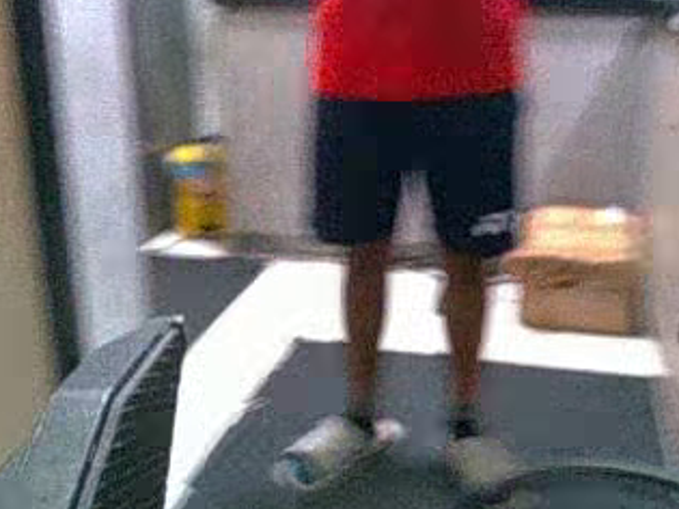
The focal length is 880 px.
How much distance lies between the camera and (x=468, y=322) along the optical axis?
1.404 meters

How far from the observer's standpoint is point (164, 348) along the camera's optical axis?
0.321 ft

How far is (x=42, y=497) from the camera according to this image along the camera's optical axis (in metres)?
0.075

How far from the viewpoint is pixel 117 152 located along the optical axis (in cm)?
132.4

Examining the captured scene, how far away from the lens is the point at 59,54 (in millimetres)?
1184

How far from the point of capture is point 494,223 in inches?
51.75

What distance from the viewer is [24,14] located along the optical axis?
1.127 meters

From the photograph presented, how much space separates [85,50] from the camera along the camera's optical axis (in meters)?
1.235

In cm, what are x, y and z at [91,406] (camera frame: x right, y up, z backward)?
(-2.4, -1.5, -8.5)

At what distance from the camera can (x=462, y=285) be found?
138.0cm
